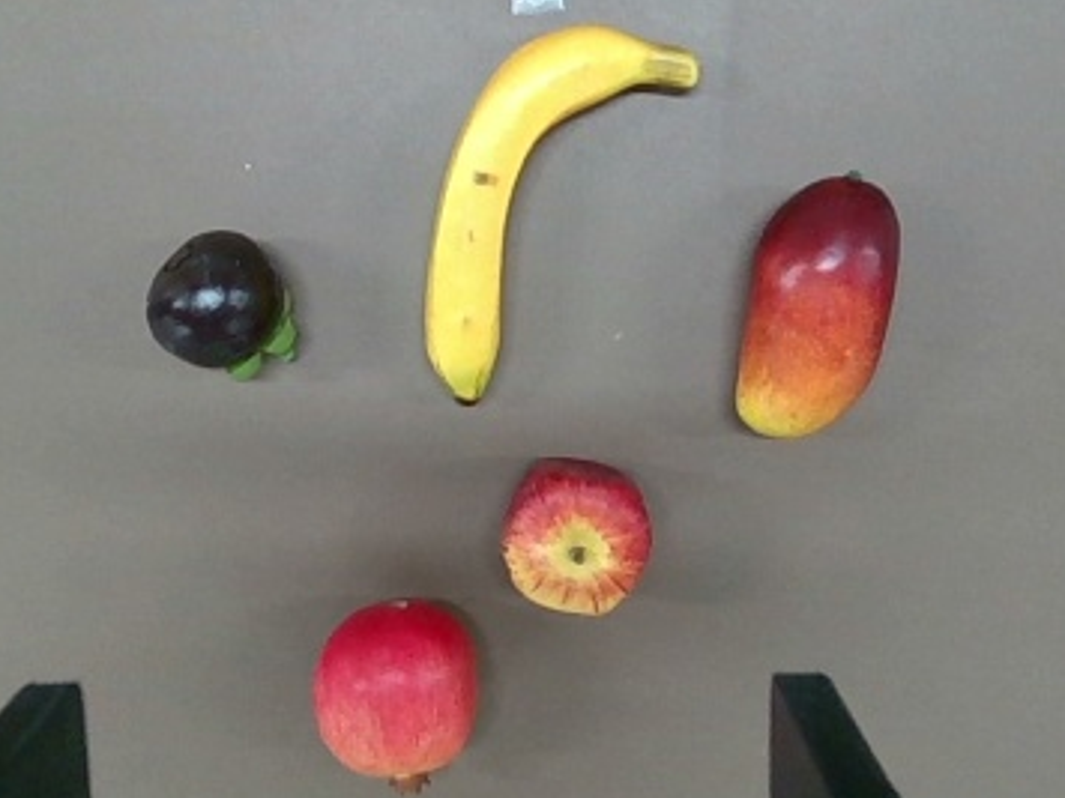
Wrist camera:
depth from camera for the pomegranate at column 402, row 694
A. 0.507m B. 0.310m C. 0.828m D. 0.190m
A
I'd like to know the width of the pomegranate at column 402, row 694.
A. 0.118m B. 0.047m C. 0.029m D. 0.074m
D
